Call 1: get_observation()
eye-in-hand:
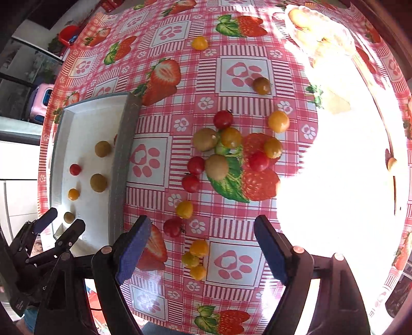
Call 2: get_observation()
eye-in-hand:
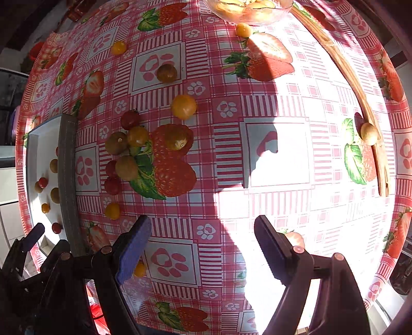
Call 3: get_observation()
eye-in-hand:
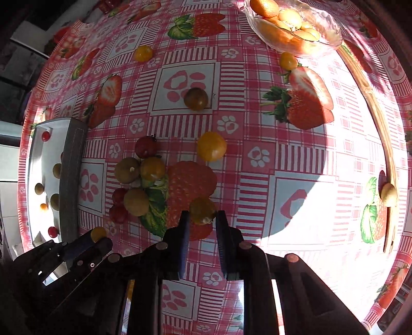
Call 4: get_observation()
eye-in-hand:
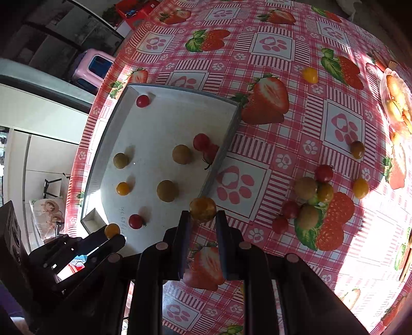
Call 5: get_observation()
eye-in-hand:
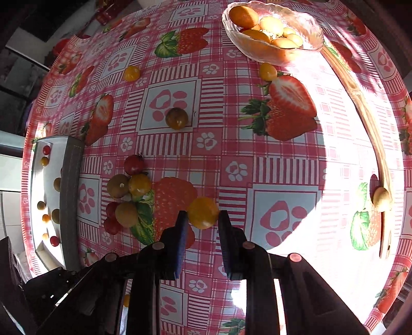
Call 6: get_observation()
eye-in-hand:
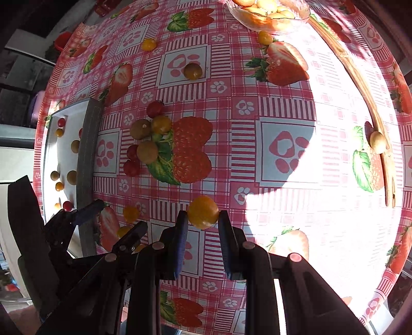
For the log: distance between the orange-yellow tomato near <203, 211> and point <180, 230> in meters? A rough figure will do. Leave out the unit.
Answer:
0.02
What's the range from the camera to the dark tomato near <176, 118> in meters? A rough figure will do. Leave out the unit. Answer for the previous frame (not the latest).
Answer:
0.14
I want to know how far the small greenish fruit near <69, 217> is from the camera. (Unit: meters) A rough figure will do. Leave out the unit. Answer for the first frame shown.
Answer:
0.21
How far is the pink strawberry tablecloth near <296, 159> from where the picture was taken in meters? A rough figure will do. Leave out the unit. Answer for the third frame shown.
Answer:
0.12
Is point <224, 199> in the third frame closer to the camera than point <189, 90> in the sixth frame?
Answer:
Yes
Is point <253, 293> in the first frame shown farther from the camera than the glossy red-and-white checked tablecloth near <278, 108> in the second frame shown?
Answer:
Yes
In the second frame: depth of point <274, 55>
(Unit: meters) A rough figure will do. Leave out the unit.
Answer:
0.13
